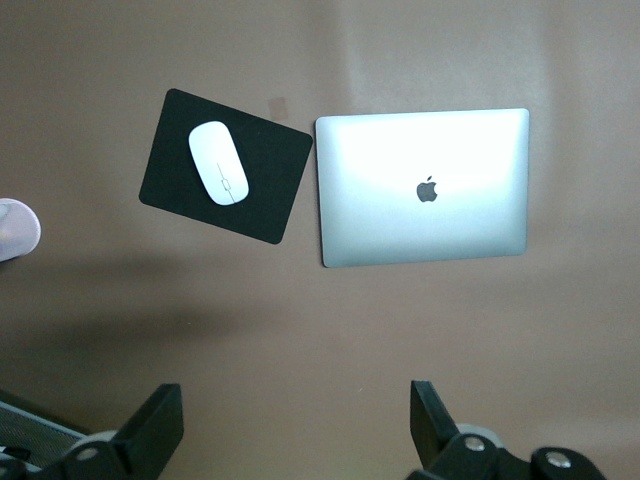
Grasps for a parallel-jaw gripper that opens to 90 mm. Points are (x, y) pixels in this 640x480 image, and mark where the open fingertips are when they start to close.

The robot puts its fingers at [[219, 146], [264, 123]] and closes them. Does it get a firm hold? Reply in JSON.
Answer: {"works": false, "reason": "finger_hits_object"}

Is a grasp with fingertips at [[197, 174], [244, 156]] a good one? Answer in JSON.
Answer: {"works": true}

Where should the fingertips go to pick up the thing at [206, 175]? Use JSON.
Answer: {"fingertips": [[194, 173], [246, 155]]}

